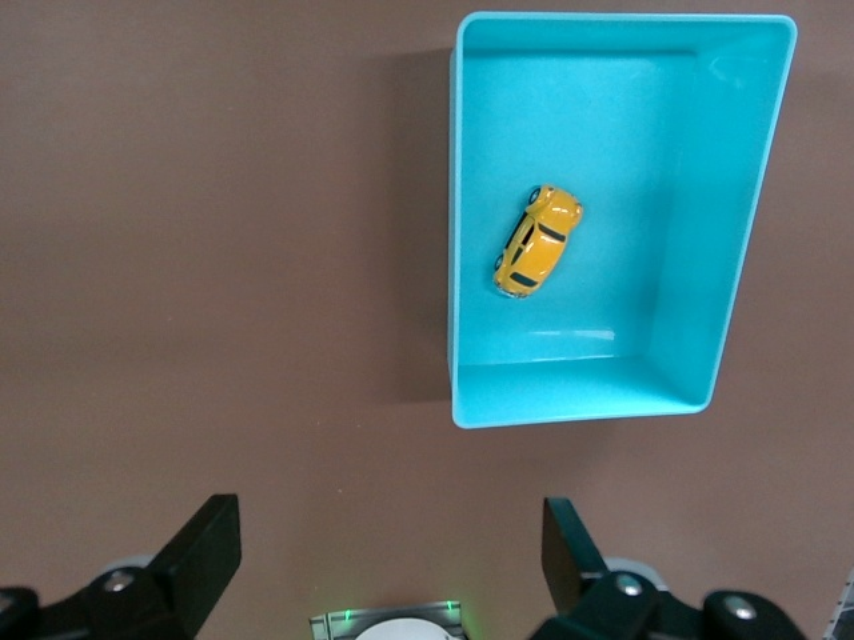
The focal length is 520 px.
the yellow beetle car max extent	10.7 centimeters
the yellow beetle car physical width	5.0 centimeters
d(the bin @ (x=639, y=172), the yellow beetle car @ (x=539, y=242))	12.3 centimeters
